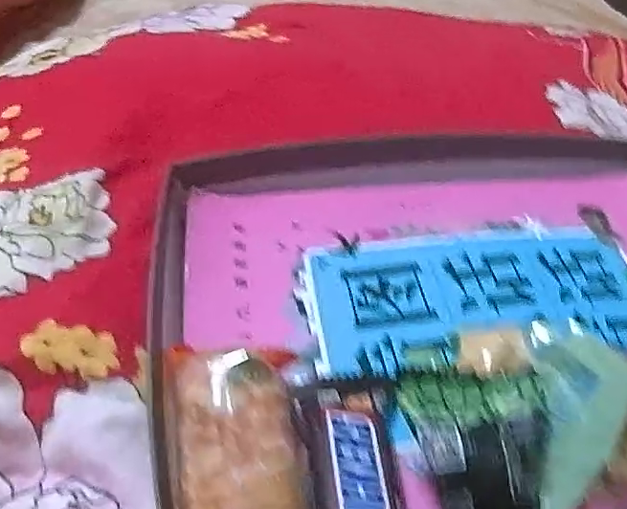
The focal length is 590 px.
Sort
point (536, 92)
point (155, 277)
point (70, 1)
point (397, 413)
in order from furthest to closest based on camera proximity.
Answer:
point (70, 1) → point (536, 92) → point (155, 277) → point (397, 413)

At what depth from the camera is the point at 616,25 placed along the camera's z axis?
705mm

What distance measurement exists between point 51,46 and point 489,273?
53.0cm

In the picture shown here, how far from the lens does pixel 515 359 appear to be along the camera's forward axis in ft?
0.636

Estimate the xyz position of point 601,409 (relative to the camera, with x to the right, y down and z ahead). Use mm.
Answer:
(96, 50, 175)

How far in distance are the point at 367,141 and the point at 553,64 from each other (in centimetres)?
29.8

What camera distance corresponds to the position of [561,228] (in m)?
0.304

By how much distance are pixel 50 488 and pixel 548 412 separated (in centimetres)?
19.0

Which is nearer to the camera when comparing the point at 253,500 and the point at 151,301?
the point at 253,500

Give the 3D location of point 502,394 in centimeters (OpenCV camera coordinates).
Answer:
(5.9, 4.4, 17.6)

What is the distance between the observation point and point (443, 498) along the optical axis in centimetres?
15.8

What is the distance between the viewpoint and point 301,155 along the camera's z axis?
31.9cm

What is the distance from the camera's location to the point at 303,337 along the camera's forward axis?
9.80 inches

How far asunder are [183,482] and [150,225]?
0.570 feet

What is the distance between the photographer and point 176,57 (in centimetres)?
49.1

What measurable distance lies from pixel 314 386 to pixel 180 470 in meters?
0.062

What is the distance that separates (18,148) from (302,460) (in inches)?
13.06

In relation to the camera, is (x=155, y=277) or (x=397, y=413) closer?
(x=397, y=413)

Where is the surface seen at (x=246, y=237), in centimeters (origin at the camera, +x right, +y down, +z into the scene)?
(-3.4, -0.9, 29.6)

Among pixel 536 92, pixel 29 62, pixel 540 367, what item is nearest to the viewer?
pixel 540 367

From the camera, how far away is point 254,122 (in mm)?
401

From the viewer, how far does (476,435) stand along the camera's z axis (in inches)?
6.44

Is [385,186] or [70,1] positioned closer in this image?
[385,186]
